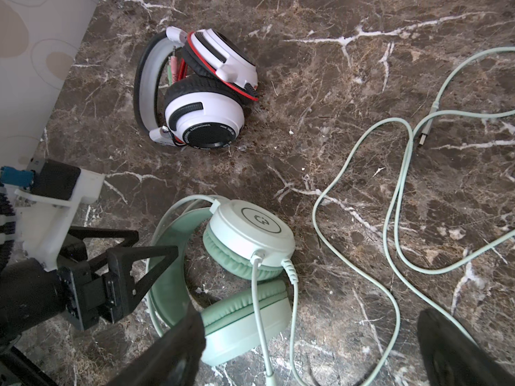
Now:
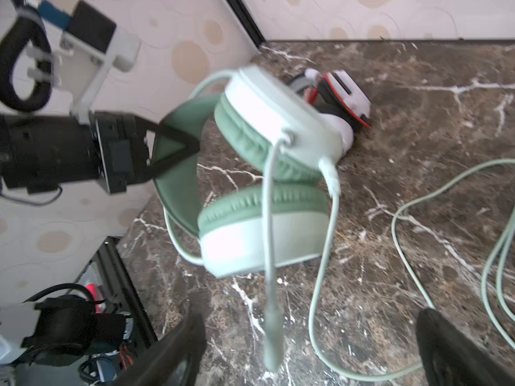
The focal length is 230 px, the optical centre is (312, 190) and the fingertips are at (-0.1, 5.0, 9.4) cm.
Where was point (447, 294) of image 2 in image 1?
[357, 257]
